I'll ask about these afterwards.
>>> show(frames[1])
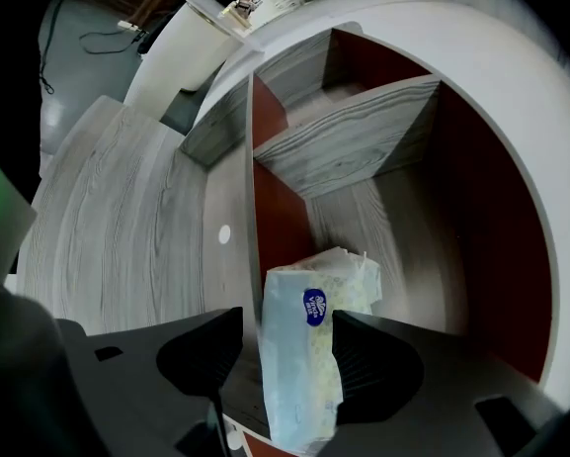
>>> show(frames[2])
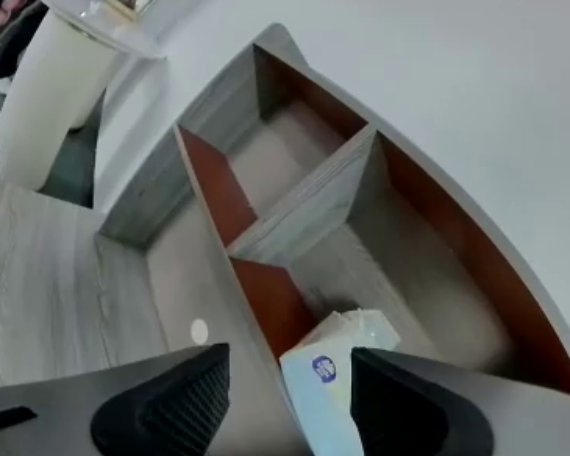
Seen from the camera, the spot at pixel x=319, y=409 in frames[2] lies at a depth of 162 millimeters.
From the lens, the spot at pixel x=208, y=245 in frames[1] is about 398 millimeters away.
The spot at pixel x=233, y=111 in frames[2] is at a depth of 441 millimeters.
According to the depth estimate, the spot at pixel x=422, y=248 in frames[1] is 151 millimeters from the camera.
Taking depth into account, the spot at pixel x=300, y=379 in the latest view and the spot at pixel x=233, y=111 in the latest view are 462 millimeters apart.
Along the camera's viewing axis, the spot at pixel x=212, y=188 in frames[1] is 455 millimeters out.
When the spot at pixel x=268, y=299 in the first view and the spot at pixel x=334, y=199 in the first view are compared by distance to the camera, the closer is the spot at pixel x=268, y=299 in the first view.
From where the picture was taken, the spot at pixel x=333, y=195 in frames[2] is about 264 millimeters away.
